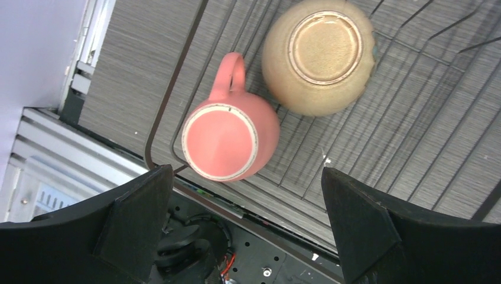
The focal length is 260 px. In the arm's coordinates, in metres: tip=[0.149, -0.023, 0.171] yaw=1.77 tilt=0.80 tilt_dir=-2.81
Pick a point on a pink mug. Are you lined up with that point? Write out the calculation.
Pink mug: pixel (232, 127)
Spot straight below the gripper: (252, 164)
Error right in the image ≈ -0.014 m
Error up in the image ≈ 0.026 m
Image right, in the arm's axes = (cos(yaw), sin(yaw)) = (cos(1.77), sin(1.77)) = (-0.198, 0.980)
Image up, in the arm's axes = (-sin(yaw), cos(yaw)) = (-0.980, -0.198)
Move = error right * image right + error up * image up = -0.014 * (-0.198, 0.980) + 0.026 * (-0.980, -0.198) = (-0.023, -0.019) m
Target = tip + move = (0.149, -0.023) + (-0.023, -0.019) = (0.126, -0.042) m
Distance to move = sqrt((-0.023)^2 + (-0.019)^2) = 0.030 m
Lined up (within 0.02 m)? 0.030 >= 0.02, so no
